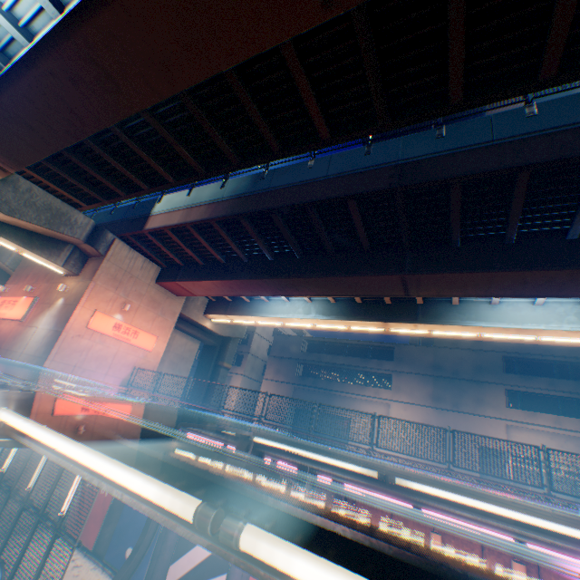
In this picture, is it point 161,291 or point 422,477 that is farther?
point 161,291

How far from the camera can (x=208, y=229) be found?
15562mm

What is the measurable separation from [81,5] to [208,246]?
11.1 m

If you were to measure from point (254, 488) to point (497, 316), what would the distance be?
1718cm

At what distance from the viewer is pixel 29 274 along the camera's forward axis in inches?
840

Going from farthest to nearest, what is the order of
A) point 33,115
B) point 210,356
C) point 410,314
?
1. point 210,356
2. point 410,314
3. point 33,115

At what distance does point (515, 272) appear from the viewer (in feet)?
34.0

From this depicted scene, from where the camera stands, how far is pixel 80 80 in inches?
291

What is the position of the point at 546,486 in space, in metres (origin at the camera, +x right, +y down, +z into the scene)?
(7.40, 5.65, 8.35)

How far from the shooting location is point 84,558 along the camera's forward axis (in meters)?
12.9

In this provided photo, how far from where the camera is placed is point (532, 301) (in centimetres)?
1438

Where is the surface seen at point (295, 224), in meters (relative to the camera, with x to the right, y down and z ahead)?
(0.28, -3.08, 13.61)

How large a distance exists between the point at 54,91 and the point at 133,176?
4729mm

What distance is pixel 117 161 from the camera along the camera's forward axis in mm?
12039

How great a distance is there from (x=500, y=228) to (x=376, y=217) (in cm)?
452

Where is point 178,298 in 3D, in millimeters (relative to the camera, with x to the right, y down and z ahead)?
(-8328, 641, 21578)

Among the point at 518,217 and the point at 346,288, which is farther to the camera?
the point at 346,288

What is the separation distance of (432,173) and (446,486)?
9.09 m

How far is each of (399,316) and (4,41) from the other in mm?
19141

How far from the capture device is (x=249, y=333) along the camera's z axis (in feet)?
136

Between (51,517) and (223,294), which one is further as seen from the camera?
(223,294)

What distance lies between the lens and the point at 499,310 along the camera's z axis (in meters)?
14.8

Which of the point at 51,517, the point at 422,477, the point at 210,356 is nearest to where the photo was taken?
the point at 422,477
